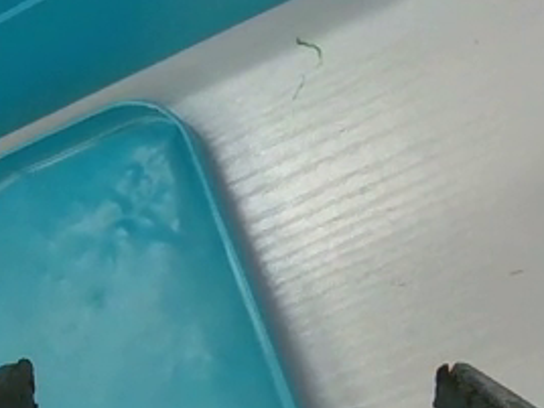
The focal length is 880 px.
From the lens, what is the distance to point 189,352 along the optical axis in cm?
24.5

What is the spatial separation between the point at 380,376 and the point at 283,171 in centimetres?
6.4

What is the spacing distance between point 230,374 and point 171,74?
0.092 meters

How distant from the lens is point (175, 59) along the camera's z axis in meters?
0.268

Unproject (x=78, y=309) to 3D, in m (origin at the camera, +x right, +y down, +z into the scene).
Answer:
(-0.058, 0.032, 0.258)

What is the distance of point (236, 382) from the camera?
239 mm

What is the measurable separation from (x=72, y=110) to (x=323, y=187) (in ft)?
0.282

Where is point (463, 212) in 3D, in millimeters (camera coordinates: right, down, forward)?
(50, 3, 233)

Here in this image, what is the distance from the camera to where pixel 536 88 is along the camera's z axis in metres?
0.234

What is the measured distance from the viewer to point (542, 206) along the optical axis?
0.744 ft

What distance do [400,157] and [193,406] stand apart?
89 mm

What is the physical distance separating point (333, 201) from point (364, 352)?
42mm

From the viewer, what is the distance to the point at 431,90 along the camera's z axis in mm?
242

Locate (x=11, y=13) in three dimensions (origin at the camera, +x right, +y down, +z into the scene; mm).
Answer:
(-66, -48, 225)

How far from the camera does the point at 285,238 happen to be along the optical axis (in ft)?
0.806

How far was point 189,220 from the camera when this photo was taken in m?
0.253

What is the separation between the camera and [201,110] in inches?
10.31
